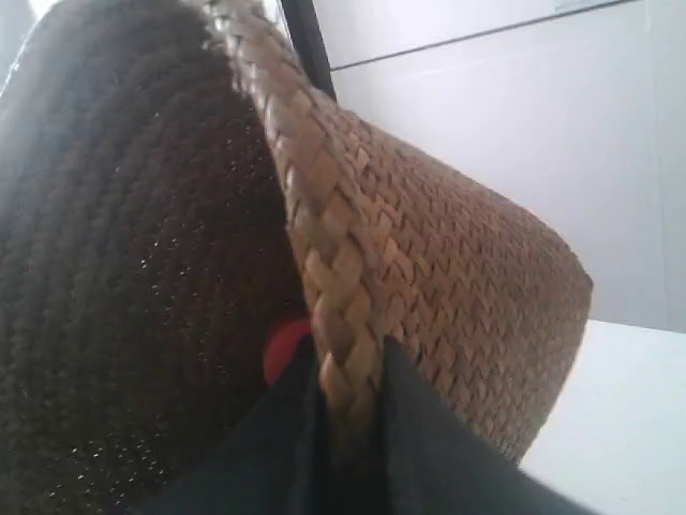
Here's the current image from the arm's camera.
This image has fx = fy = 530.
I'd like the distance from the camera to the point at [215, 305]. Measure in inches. 8.6 in or so.
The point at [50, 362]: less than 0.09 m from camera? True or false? False
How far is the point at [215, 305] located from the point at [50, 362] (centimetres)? I get 6.1 cm.
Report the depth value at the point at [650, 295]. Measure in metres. That's 0.925 m.
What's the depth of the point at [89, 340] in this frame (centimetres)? Maybe 19.3 cm.
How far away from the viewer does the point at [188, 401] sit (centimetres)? It's about 20.7 cm away.
